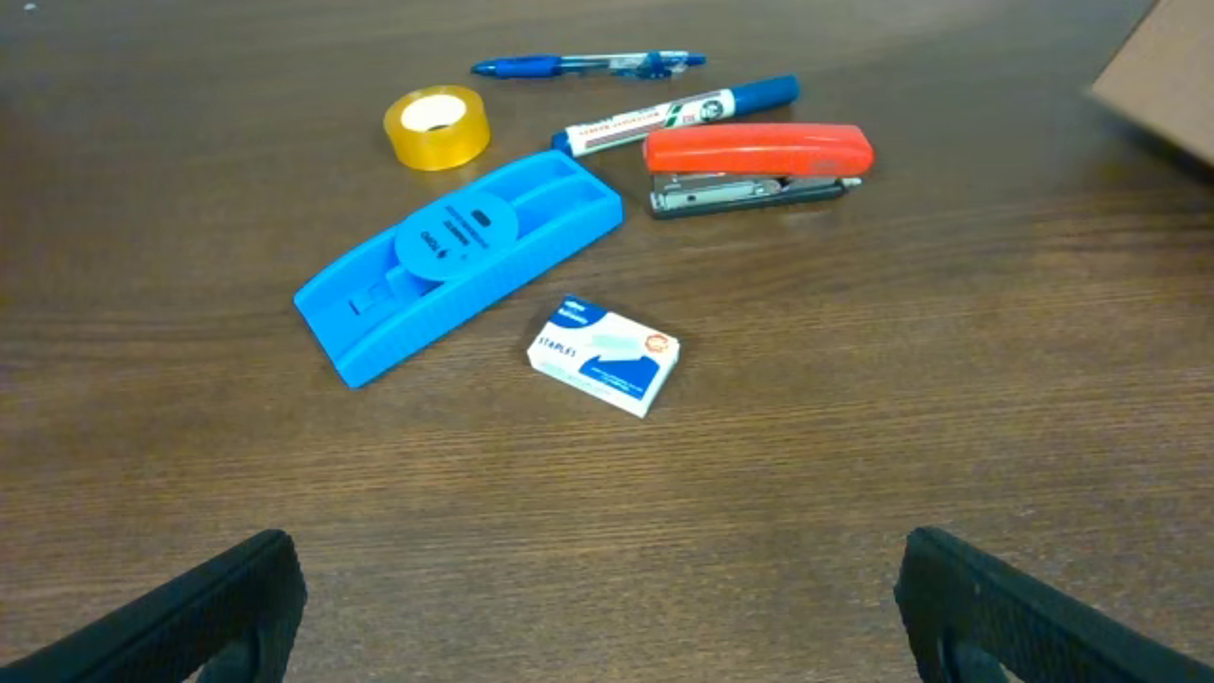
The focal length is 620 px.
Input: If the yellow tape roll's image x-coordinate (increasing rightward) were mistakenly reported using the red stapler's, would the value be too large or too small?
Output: too large
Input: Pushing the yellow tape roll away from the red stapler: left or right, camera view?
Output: left
